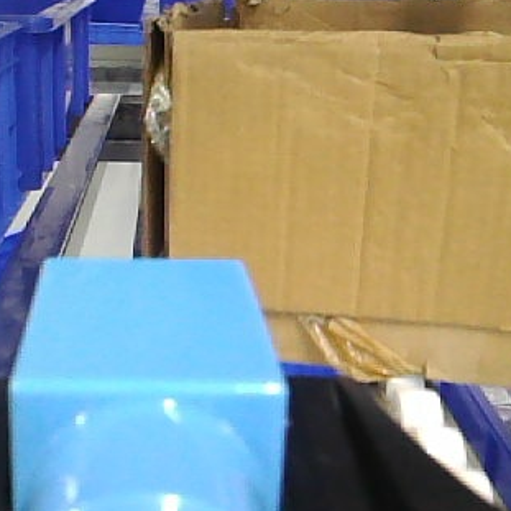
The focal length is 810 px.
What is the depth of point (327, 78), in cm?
42.7
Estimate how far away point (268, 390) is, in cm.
9.1
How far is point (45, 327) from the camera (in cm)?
10.3
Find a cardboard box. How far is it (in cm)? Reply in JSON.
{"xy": [428, 170], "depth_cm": 43.1}
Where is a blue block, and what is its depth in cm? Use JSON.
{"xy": [150, 390], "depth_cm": 9.2}
